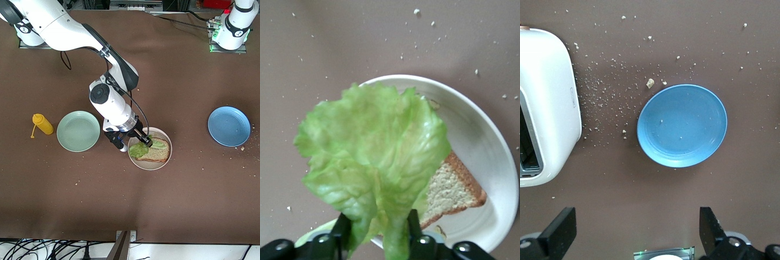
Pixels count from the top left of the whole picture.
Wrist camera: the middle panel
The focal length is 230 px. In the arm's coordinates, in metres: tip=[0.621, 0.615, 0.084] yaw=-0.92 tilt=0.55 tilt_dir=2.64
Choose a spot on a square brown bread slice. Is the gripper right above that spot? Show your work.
Square brown bread slice: at (453, 191)
Spot straight below the gripper: (380, 222)
Gap right in the image ≈ 0.036 m
Gap up in the image ≈ 0.001 m
Image right, in the arm's axes = (cos(yaw), sin(yaw)) = (cos(-0.92), sin(-0.92)) = (0.606, -0.796)
Image up, in the arm's axes = (-sin(yaw), cos(yaw)) = (0.796, 0.606)
Move = gap right × image right + gap up × image up = 0.036 × (0.606, -0.796) + 0.001 × (0.796, 0.606) = (0.023, -0.028) m
Target = tip + move = (0.621, 0.615) + (0.023, -0.028) = (0.644, 0.587) m
Length of the move = √(0.023² + (-0.028)²) = 0.036 m
Lined up (within 0.02 m)? 0.036 ≥ 0.02, so no
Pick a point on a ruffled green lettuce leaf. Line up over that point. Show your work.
Ruffled green lettuce leaf: at (374, 156)
Spot straight below the gripper: (380, 222)
Gap right in the image ≈ 0.004 m
Gap up in the image ≈ 0.057 m
Image right, in the arm's axes = (cos(yaw), sin(yaw)) = (cos(-0.92), sin(-0.92)) = (0.606, -0.796)
Image up, in the arm's axes = (-sin(yaw), cos(yaw)) = (0.796, 0.606)
Move = gap right × image right + gap up × image up = 0.004 × (0.606, -0.796) + 0.057 × (0.796, 0.606) = (0.048, 0.031) m
Target = tip + move = (0.621, 0.615) + (0.048, 0.031) = (0.669, 0.646) m
Length of the move = √(0.048² + 0.031²) = 0.057 m
Lined up before the move (within 0.02 m)? 0.057 ≥ 0.02, so no
